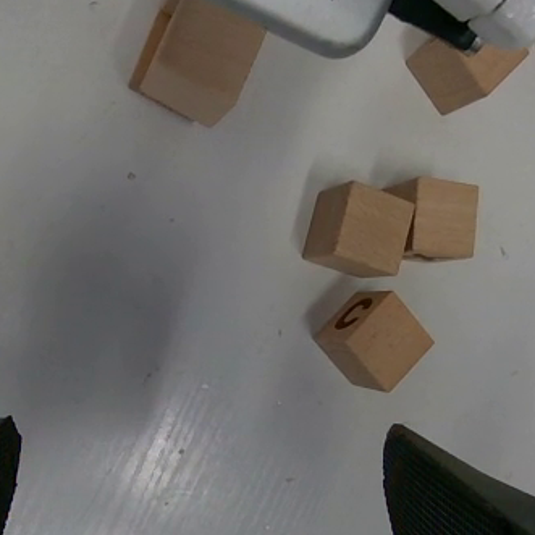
> To guard the elongated block seen at [201, 49] against a sideways collision with the cube seen at [374, 340], on which side of the elongated block seen at [201, 49] should a bumper go, right or left?
(A) left
(B) right
B
> If you ran np.flipud on the photo, which side would the cube seen at [374, 340] appear on, right or left?
(A) left
(B) right
B
